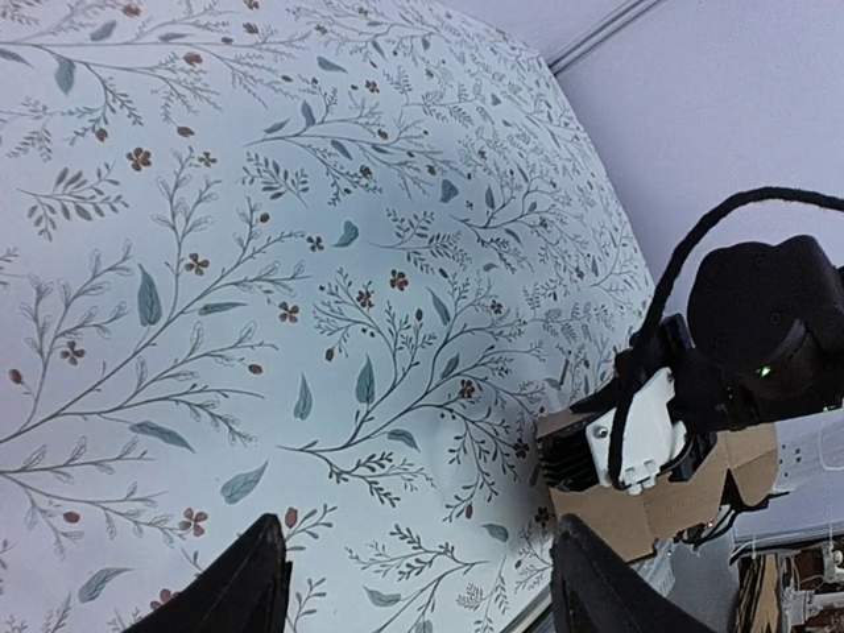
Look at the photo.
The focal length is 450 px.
Pushing the box at (628, 521) rightward: does that bring it nearer the image centre?
No.

To set a cup down as far from the box at (628, 521) as possible, which side of the image should it go on, left or right?
Left.

